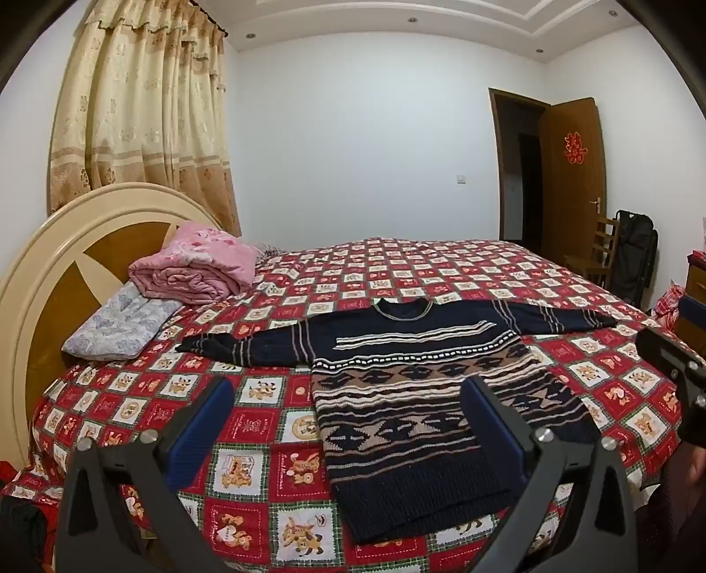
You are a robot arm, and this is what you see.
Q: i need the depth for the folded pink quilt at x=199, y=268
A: 90.3 centimeters
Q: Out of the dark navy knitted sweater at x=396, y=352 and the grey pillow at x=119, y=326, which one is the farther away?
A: the grey pillow
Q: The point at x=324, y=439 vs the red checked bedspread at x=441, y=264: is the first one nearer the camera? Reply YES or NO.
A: YES
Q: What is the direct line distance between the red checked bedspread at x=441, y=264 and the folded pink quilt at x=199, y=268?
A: 99.7 centimeters
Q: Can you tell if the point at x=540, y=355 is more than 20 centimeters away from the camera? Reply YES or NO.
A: YES
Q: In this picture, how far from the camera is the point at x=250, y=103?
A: 186.8 centimeters
